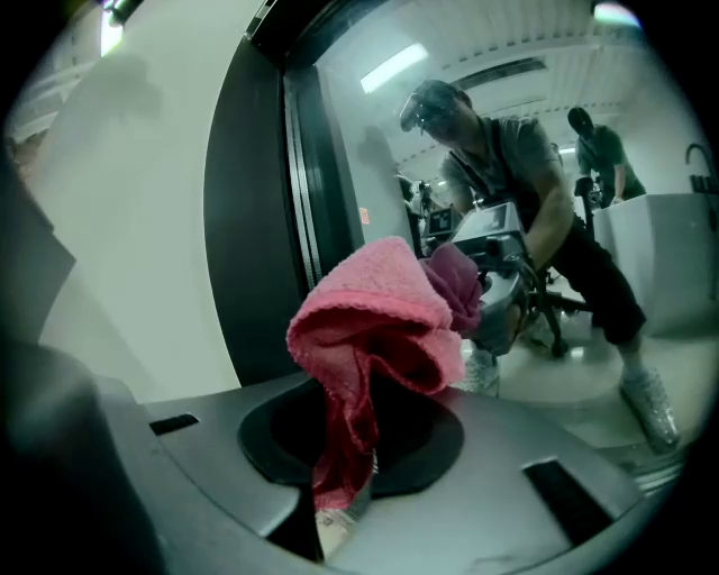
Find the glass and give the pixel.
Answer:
[371,147]

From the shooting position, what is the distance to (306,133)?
193 mm

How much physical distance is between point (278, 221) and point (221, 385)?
0.192 m

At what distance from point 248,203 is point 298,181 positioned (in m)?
0.071

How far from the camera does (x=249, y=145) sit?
5.68 inches

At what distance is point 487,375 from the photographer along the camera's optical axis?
41.3 centimetres

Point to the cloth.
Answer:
[382, 316]

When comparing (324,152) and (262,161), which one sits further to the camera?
(324,152)

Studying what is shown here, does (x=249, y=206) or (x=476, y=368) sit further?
(x=476, y=368)

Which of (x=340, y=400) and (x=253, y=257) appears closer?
(x=340, y=400)

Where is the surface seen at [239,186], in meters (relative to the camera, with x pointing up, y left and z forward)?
(0.104, 0.123, 0.141)

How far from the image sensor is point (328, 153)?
226 mm

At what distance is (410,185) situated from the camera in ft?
5.363

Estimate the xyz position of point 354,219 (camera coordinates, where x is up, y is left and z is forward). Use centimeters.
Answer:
(10.6, 0.5, 26.0)

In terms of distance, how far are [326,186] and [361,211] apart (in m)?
0.084

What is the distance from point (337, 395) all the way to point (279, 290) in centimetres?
12.5

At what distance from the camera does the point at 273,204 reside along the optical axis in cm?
16.6

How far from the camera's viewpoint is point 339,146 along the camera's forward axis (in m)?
0.247

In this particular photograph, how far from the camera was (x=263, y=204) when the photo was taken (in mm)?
158
